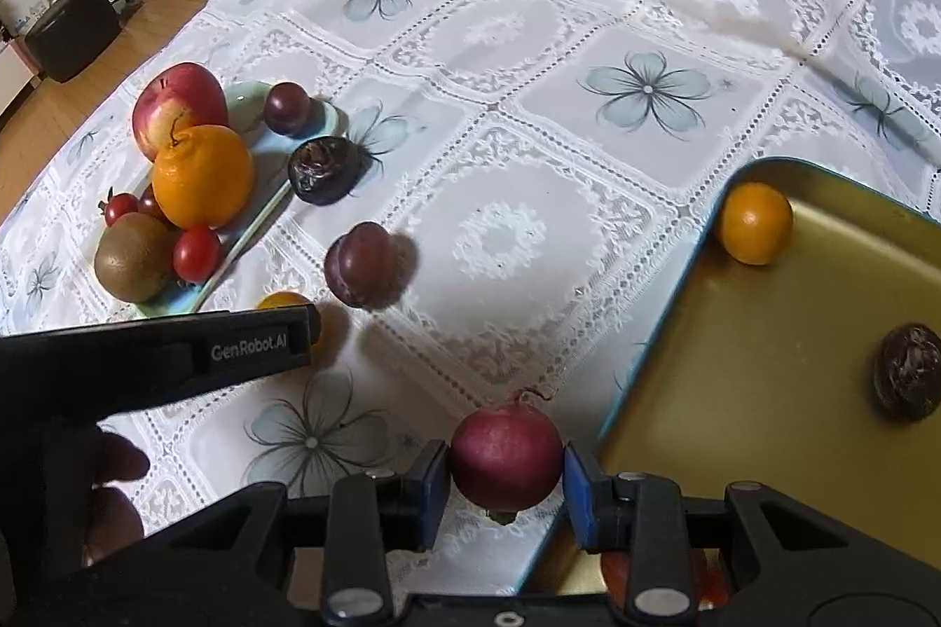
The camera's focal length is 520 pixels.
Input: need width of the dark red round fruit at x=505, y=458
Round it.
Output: 3 centimeters
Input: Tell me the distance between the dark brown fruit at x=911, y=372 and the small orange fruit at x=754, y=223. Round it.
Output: 10 centimeters
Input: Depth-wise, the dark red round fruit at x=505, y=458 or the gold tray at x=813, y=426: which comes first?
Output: the dark red round fruit
